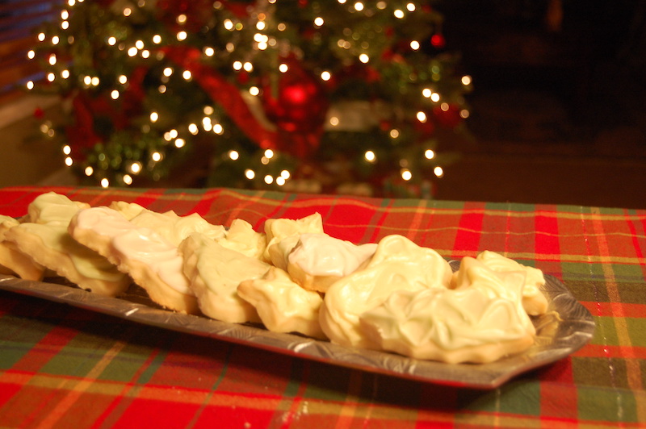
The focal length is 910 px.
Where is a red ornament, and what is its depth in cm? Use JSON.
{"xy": [295, 100], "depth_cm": 119.5}
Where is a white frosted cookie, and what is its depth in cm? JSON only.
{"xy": [446, 325], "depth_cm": 50.5}
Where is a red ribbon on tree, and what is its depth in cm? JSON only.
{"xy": [245, 114], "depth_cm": 123.1}
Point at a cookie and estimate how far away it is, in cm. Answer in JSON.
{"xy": [220, 278], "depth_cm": 55.4}
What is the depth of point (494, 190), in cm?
169.2
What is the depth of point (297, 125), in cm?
123.0
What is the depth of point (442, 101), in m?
1.297
